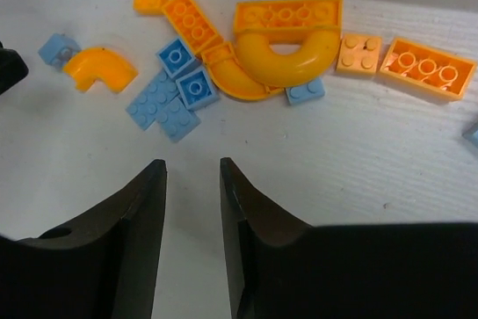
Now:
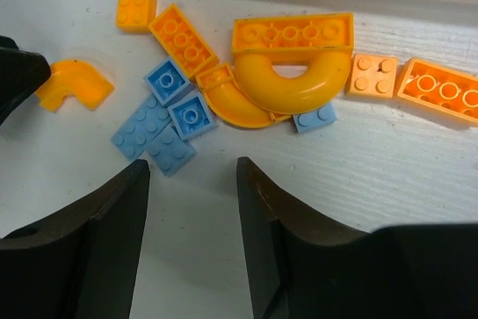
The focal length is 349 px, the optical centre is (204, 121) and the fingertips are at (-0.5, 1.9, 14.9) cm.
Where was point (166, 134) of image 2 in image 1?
[174, 104]
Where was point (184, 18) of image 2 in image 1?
[193, 1]
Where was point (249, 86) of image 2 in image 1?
[248, 62]
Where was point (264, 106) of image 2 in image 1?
[261, 80]
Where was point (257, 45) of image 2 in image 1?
[255, 25]
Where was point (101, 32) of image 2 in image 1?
[120, 15]
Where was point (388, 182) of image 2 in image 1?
[371, 151]
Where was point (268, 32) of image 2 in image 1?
[266, 13]
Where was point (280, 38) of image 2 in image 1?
[276, 18]
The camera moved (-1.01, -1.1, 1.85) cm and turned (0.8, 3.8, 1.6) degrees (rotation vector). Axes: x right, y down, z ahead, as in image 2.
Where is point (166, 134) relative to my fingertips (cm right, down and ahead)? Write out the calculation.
In image 1: (174, 104)
Lens distortion: small
Without the rotation = (174, 104) rotated by (-0.8, -3.8, -1.6) degrees = (150, 110)
Parallax in y = 110 - 134 = -24 px
Pixels from centre = 110 - 121 = -11 px
Depth = (focal length * move down - pixels from centre * move ahead) / parallax = (349 * (-1.1) - (-11) * 1.85) / (-24) = (-383.9 - (-20.35)) / (-24) = -363.55 / (-24) = 15.1 cm
Right of the camera = (x - centre x) * depth / focal length = (166 - 204) * 15.1 / 349 = -1.6 cm
Down from the camera = (y - centre y) * depth / focal length = (134 - 121) * 15.1 / 349 = 0.6 cm
From the fingertips = (right, down, depth) - fingertips = (-1.6, 0.6, 15.1) - (-0.5, 1.9, 14.9) = (-1.1, -1.3, 0.2) cm
If I closed now, would that point be between the fingertips? maybe
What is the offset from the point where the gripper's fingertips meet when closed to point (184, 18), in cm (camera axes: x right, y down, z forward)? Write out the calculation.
In image 1: (193, 1)
Lens distortion: small, but there's too little parallax to triangulate reliably
Depth ≈ 15.2 cm
Right of the camera = (x - centre x) * depth / focal length = (184 - 204) * 15.2 / 349 = -0.9 cm
Down from the camera = (y - centre y) * depth / focal length = (18 - 121) * 15.2 / 349 = -4.5 cm
From the fingertips = (right, down, depth) - fingertips = (-0.9, -4.5, 15.2) - (-0.5, 1.9, 14.9) = (-0.4, -6.4, 0.3) cm
If I closed now, would that point be between the fingertips? no
